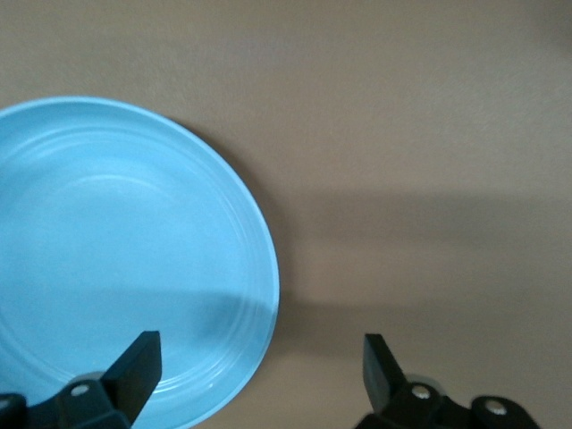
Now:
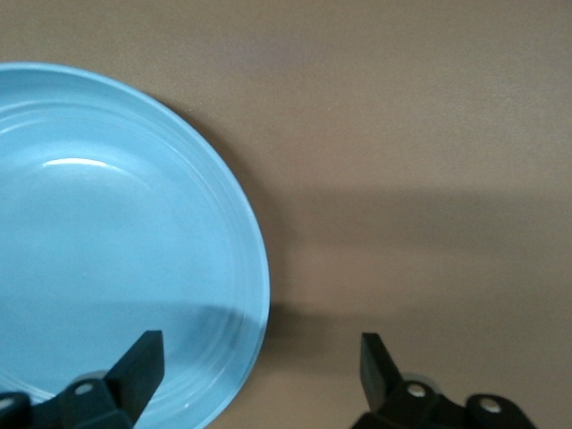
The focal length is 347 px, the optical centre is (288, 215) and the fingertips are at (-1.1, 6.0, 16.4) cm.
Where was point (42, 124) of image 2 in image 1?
[83, 145]
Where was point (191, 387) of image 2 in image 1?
[213, 368]
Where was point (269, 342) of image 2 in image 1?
[280, 326]
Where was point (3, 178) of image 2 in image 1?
[41, 189]
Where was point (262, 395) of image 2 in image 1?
[275, 375]
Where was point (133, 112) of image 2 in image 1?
[160, 134]
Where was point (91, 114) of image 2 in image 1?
[125, 137]
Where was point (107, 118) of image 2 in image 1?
[139, 140]
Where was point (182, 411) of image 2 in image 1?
[206, 391]
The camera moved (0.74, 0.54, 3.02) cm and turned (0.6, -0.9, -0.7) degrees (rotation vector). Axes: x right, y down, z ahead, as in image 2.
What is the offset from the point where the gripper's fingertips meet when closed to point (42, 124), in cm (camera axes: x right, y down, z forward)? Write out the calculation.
Same point in image 1: (83, 145)
Lens distortion: small
Corrected for the turn = (83, 145) rotated by (-0.6, 0.9, 0.7) degrees = (92, 147)
Shift in x = 92 - 42 = 50 px
Pixels from centre = 92 - 288 = -196 px
Depth = (focal length * move right - pixels from centre * move ahead) / shift = (347 * 0.74 - (-196) * 3.02) / 50 = (256.78 - (-591.92)) / 50 = 848.7 / 50 = 17.0 cm
Right of the camera: about -12.2 cm
Down from the camera: about -4.5 cm
Offset = (right, down, depth) - fingertips = (-12.2, -4.5, 17.0) - (-1.1, 6.0, 16.4) = (-11.1, -10.5, 0.6) cm
Between the fingers? no
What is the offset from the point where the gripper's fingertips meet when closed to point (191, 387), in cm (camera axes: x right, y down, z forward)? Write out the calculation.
Same point in image 1: (213, 368)
Lens distortion: small
Corrected for the turn = (213, 368) rotated by (-0.6, 0.9, 0.7) degrees = (216, 371)
Shift in x = 216 - 191 = 25 px
Pixels from centre = 216 - 288 = -72 px
Depth = (focal length * move right - pixels from centre * move ahead) / shift = (347 * 0.74 - (-72) * 3.02) / 25 = (256.78 - (-217.44)) / 25 = 474.22 / 25 = 19.0 cm
Right of the camera = (x - centre x) * depth / focal length = (191 - 288) * 19.0 / 347 = -5.3 cm
Down from the camera = (y - centre y) * depth / focal length = (387 - 215) * 19.0 / 347 = 9.4 cm
Offset = (right, down, depth) - fingertips = (-5.3, 9.4, 19.0) - (-1.1, 6.0, 16.4) = (-4.2, 3.4, 2.6) cm
Between the fingers? no
